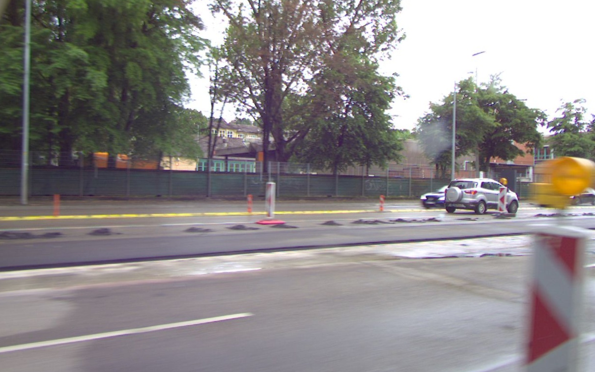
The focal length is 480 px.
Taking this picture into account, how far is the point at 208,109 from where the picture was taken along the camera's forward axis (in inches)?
1118

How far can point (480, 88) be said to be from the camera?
45586 mm

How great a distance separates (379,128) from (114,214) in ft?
80.1

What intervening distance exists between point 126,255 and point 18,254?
1.82m

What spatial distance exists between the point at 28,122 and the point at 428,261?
19.9 meters

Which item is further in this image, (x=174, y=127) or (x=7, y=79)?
(x=174, y=127)

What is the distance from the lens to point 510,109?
44400 mm

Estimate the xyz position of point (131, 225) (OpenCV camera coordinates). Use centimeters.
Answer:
(-435, 100, 1230)

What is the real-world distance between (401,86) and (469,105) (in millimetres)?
9846

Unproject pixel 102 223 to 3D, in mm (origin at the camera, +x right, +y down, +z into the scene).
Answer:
(-5202, 975, 12441)

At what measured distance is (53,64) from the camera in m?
19.5

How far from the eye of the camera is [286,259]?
8825 millimetres

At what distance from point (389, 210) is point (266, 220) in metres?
7.48

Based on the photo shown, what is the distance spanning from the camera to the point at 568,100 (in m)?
59.6

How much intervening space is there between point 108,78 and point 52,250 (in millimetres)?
18504

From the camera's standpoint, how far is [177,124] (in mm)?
27311

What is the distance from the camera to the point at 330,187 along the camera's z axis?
34.7 metres

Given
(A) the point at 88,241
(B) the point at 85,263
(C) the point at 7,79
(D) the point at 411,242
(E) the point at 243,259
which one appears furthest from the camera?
(C) the point at 7,79

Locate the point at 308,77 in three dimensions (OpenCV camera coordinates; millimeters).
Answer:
(745, -7243, 33884)

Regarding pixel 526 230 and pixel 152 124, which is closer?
pixel 526 230

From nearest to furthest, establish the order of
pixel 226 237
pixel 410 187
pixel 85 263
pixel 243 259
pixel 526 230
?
pixel 526 230, pixel 85 263, pixel 243 259, pixel 226 237, pixel 410 187

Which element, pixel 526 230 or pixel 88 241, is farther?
pixel 88 241

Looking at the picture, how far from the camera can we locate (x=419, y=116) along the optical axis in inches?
1657
